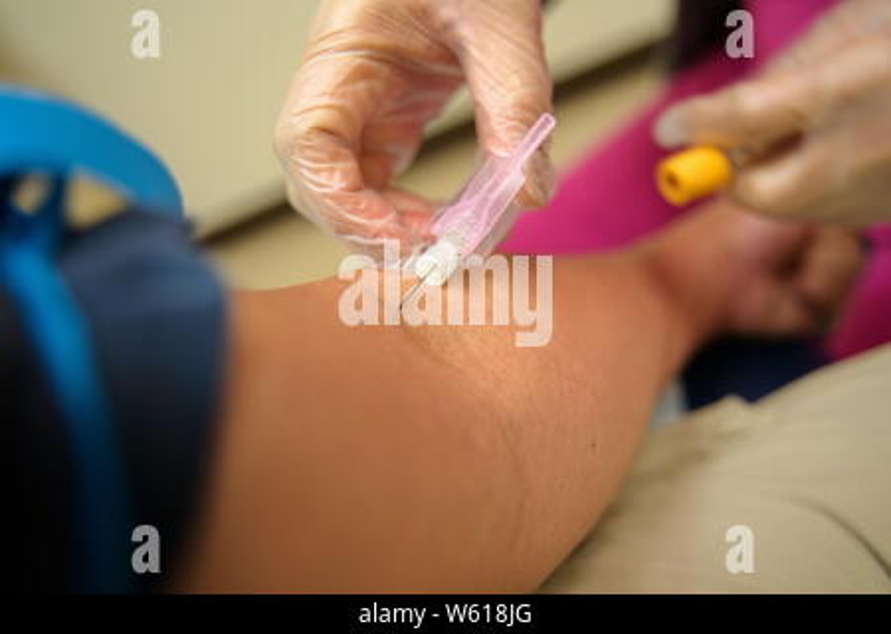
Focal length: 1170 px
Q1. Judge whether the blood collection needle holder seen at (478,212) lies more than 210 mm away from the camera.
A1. Yes

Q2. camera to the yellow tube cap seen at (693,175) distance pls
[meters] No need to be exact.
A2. 0.34 m

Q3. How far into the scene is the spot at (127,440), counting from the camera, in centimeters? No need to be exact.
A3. 19 cm

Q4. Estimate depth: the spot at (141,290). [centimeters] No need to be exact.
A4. 19 cm

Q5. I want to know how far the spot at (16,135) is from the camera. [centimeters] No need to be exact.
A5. 20 cm

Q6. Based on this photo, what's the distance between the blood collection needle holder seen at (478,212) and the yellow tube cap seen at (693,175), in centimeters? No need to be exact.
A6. 8 cm

